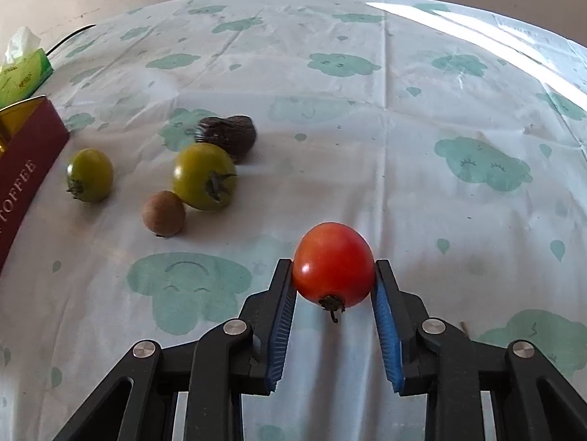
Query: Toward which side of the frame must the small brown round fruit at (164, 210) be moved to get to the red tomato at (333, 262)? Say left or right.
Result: Right
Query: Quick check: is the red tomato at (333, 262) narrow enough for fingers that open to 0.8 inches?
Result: No
